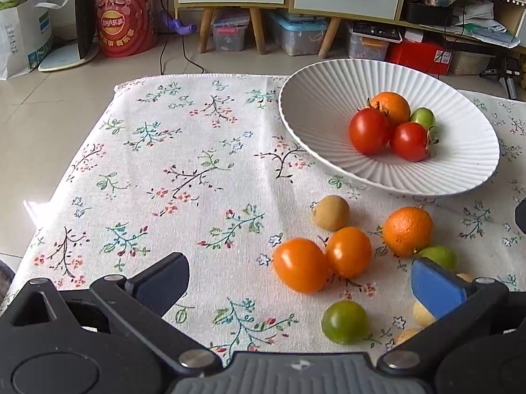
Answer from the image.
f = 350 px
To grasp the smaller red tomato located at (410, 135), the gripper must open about 3.2 cm.
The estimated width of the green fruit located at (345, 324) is 2.6 cm.
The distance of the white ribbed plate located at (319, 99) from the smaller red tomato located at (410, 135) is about 9.5 cm.
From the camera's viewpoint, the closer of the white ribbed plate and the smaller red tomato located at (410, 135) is the smaller red tomato.
